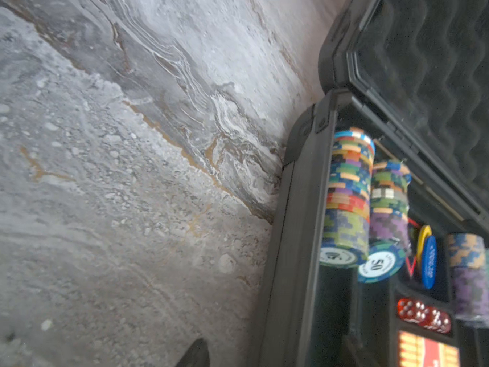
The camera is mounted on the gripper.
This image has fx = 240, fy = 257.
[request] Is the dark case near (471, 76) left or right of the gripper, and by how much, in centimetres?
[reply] 17.3 to the right
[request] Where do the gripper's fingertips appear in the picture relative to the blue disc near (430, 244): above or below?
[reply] Below.
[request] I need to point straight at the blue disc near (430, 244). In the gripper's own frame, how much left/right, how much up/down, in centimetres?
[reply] 14.7 to the right, 4.3 down
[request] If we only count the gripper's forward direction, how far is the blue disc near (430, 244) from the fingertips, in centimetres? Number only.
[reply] 12.9
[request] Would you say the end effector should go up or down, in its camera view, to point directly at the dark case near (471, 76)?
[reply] up
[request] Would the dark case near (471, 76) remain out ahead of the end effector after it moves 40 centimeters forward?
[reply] No.
